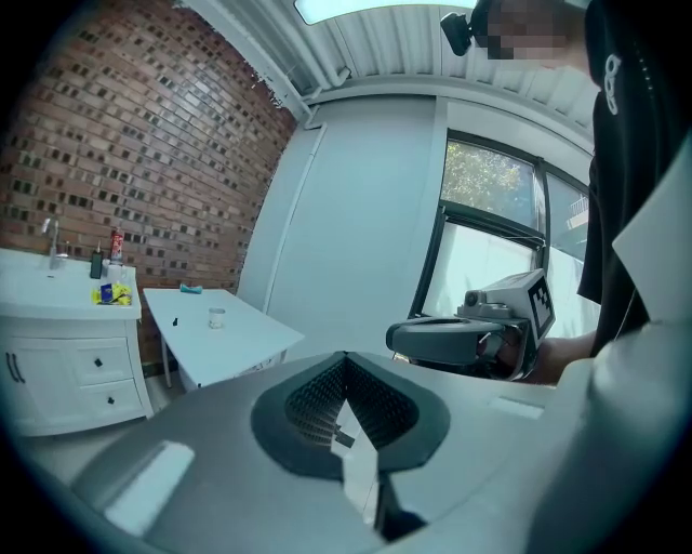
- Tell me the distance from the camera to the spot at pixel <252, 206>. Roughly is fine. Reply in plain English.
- I'd estimate 49 in.
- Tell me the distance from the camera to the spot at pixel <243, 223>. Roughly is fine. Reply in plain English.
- I'd estimate 48 in.
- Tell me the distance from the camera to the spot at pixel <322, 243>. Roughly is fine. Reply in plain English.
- I'd estimate 42 in.
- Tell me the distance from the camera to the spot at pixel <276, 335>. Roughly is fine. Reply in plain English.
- I'd estimate 30 in.
